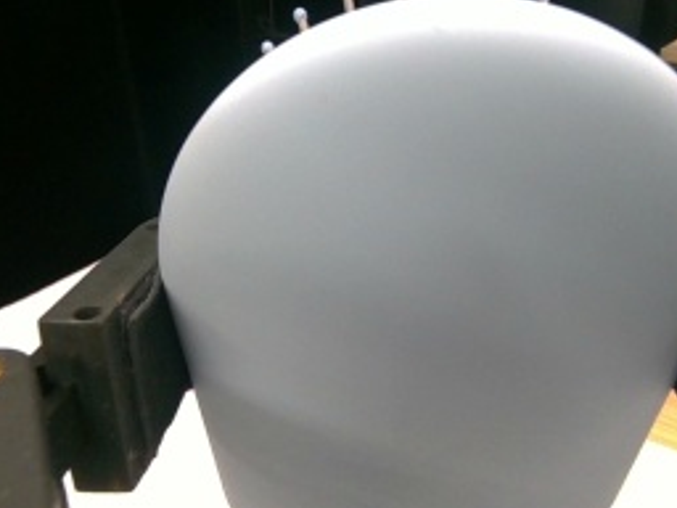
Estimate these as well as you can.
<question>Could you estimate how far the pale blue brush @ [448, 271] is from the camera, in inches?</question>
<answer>2.7 in.</answer>
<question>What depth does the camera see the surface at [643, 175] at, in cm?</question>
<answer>Looks like 6.4 cm.</answer>
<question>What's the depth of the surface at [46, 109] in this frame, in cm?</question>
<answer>The camera is 112.7 cm from the surface at [46, 109].</answer>
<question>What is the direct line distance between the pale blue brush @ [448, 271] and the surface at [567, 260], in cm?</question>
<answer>Close to 1.4 cm.</answer>
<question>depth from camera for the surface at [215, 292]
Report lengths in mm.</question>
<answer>77 mm.</answer>
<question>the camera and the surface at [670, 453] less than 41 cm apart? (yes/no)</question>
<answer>Yes</answer>
